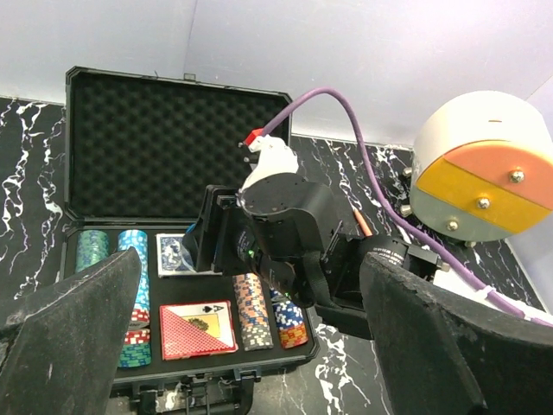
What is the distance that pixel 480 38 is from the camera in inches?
29.92

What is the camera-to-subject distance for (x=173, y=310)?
464 millimetres

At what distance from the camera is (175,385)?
0.457 m

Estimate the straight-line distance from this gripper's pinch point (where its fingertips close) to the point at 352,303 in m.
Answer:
0.176

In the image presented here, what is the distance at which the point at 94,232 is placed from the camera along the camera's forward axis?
48.1cm

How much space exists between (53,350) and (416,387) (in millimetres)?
91

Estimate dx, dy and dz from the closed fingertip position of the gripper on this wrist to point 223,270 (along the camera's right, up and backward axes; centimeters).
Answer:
(-4.7, -5.0, -25.9)

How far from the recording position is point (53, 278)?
49.1 centimetres

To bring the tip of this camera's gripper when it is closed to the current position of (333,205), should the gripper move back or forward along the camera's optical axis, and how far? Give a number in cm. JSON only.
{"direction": "forward", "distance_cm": 15.3}

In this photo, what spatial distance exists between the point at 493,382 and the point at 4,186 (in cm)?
66.0

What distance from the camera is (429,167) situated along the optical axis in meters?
0.683

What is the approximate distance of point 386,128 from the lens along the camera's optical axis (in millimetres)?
913

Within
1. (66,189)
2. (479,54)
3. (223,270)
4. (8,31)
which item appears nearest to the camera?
(223,270)

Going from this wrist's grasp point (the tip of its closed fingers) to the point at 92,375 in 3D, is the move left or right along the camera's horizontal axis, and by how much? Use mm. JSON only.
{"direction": "left", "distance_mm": 41}

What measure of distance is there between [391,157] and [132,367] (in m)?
0.728

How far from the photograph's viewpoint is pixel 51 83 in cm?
65.5

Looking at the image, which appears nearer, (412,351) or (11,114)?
(412,351)

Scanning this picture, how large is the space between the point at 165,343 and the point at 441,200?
554 mm

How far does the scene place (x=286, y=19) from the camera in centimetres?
65.6

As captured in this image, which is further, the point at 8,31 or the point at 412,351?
the point at 8,31

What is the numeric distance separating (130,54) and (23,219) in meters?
0.334

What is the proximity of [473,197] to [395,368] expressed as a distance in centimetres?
66.9

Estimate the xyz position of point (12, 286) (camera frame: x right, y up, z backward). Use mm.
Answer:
(-349, -105, -468)

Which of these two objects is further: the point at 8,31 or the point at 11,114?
the point at 11,114

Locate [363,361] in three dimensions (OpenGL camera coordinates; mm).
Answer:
(133, -237, -579)

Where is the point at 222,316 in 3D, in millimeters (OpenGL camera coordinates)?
(-71, -142, -481)

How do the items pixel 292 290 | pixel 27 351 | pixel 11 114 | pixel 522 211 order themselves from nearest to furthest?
pixel 27 351 < pixel 292 290 < pixel 11 114 < pixel 522 211
